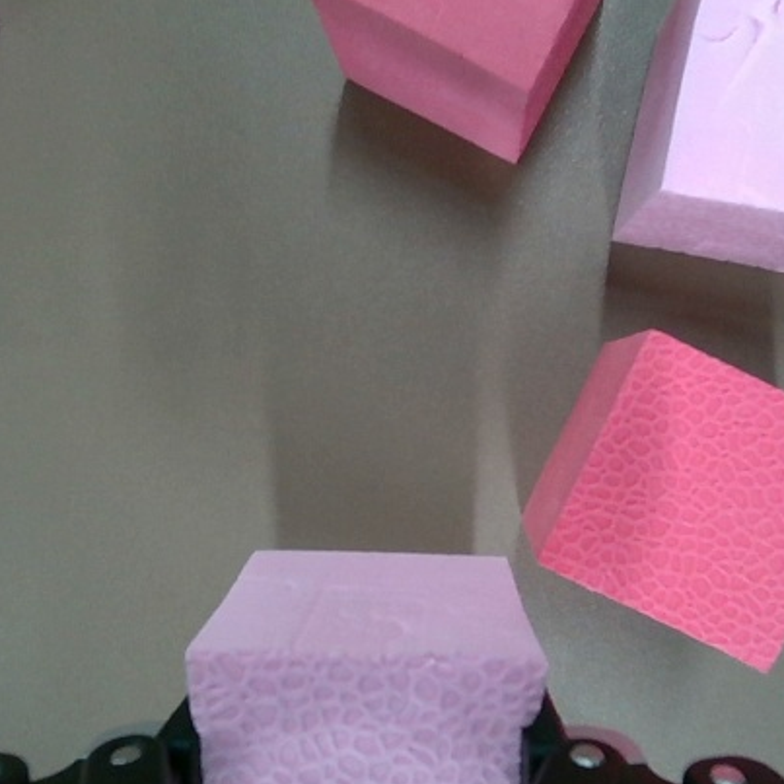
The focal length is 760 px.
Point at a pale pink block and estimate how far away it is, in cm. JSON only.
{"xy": [366, 687], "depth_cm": 12.5}
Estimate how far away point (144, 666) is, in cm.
24.7
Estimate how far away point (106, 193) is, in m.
0.24
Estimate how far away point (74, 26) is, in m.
0.23
